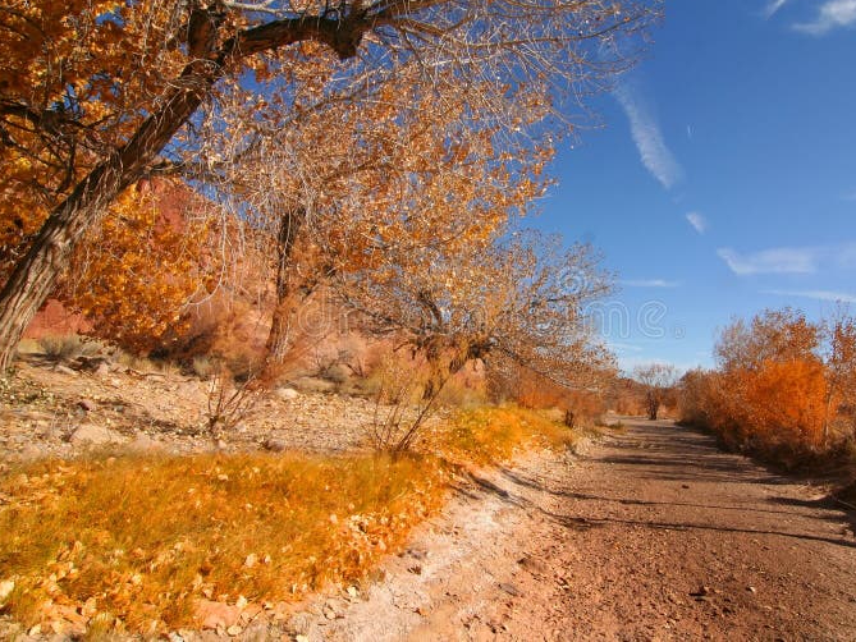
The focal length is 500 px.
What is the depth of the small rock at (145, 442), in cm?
507.8
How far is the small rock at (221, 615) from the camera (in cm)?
303.7
